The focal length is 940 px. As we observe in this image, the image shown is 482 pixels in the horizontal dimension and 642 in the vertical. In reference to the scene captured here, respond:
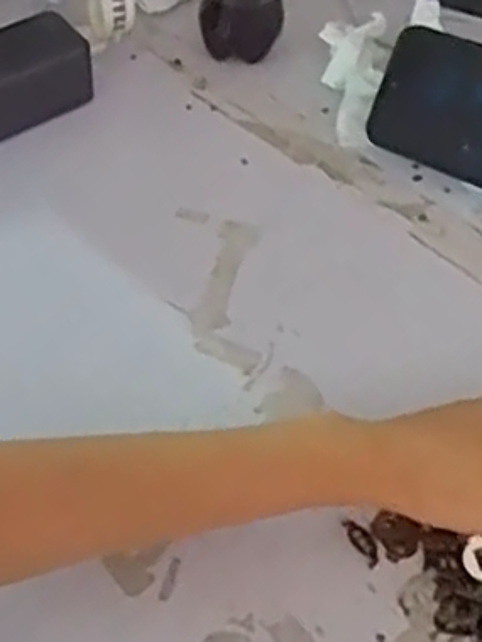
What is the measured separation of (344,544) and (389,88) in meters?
0.285

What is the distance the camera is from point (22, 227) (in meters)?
0.561

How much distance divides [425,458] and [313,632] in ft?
0.297

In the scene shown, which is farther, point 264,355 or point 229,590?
point 264,355

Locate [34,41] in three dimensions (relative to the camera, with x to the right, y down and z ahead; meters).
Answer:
(-0.137, -0.184, 0.600)

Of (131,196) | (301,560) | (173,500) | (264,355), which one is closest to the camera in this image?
(173,500)

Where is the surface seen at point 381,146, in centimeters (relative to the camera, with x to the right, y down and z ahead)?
(9.1, -11.3, 60.4)

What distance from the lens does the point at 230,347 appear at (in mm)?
522

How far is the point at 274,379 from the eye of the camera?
515 mm

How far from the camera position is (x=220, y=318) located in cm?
53.2

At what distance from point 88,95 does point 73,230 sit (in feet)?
0.379

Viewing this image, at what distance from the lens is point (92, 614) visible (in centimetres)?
44.0

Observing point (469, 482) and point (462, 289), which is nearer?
point (469, 482)

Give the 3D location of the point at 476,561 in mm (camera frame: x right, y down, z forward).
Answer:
(106, 107, 454)

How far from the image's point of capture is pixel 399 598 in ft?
1.475

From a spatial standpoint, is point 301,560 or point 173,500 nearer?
point 173,500

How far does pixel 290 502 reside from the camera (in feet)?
1.399

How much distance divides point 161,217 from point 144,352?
0.314 feet

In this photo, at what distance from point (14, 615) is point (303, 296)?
0.737 feet

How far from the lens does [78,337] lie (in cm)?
52.1

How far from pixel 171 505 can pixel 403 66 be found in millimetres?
319

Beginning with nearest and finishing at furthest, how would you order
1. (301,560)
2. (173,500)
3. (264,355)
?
(173,500)
(301,560)
(264,355)

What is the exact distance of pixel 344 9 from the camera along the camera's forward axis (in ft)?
2.322
